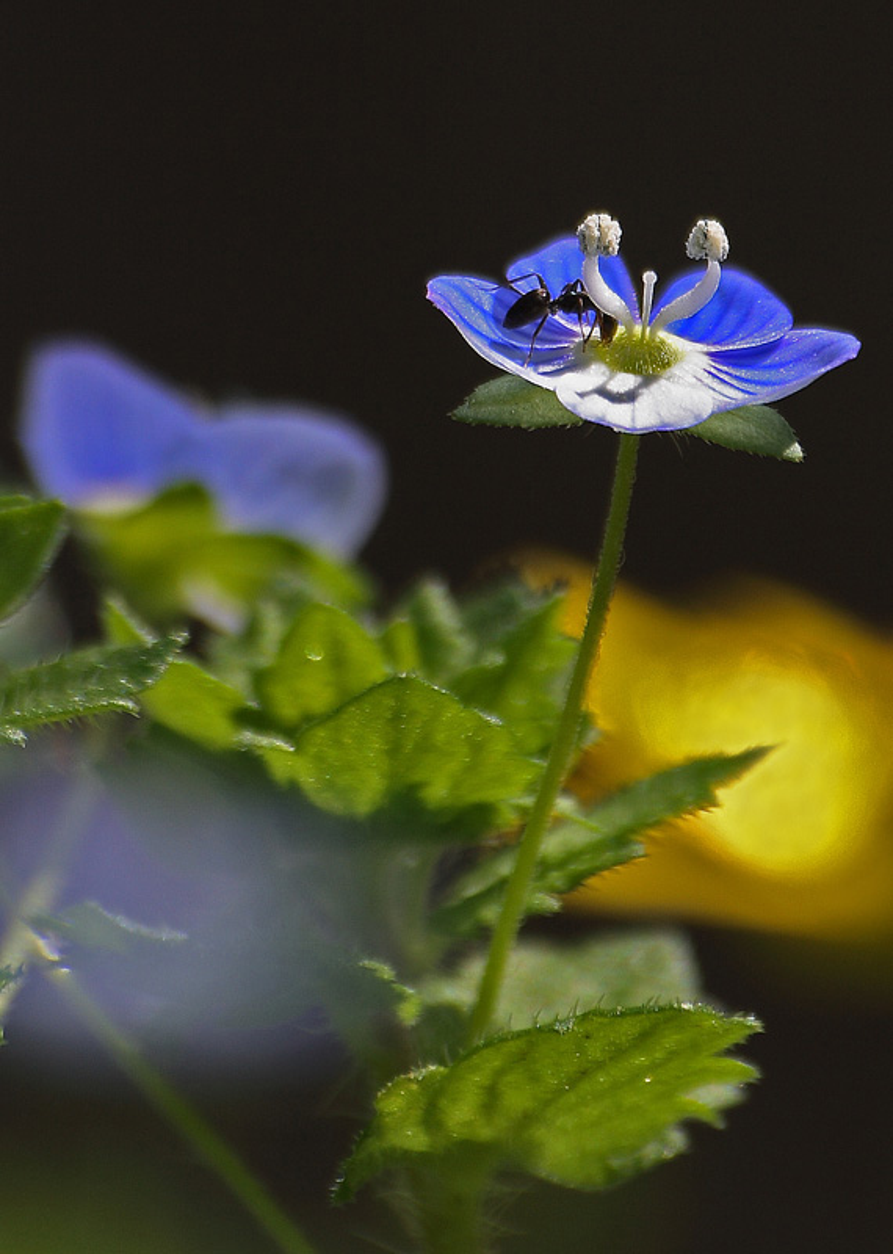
The spot at pixel [723, 1027] and the small green leaflet near [564, 1098] are 0.5 centimetres apart.
The actual distance between the blue flower near [638, 345] and the stamen near [705, 289] is close to 0.2 centimetres.
The distance separating the green stem near [563, 740] and the spot at pixel [188, 436] is roughly 3.6 centimetres.
The camera sees the blue flower near [638, 345] at a depth of 5.9 centimetres.
The scene depth at the green stem near [563, 740] is 5.1 centimetres.
The real-world distance between the spot at pixel [484, 740] and the spot at pixel [668, 786] is approximately 0.6 centimetres.
Seen from the camera, the small green leaflet near [564, 1098] lies at a depth of 5.3 centimetres.
